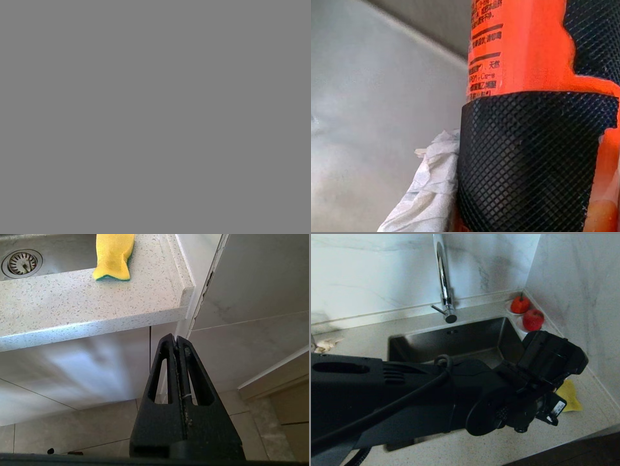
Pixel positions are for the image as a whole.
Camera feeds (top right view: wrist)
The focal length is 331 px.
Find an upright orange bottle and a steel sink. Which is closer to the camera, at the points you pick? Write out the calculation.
Upright orange bottle: pixel (523, 45), depth ~ 9.9 cm
Steel sink: pixel (326, 87), depth ~ 42.4 cm
Depths: 9.9 < 42.4
Closer: upright orange bottle
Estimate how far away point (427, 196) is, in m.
0.103
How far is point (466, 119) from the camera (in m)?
0.109
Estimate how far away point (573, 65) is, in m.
0.098
